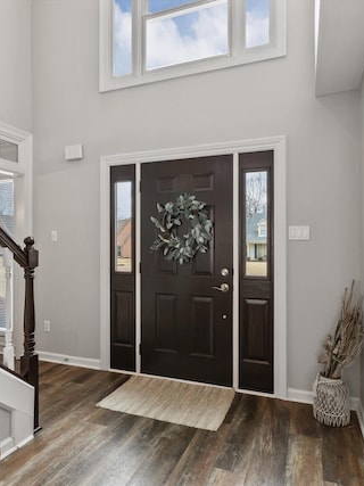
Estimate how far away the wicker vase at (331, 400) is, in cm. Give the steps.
Edges: (331, 378), (331, 426)
Real size ~ 33.3 cm
Apparent size = 426 - 378 = 48 px
Focal length ~ 360 px
Distance = focal length * real size / apparent size = 360 * 33.3 / 48 = 249.7 cm
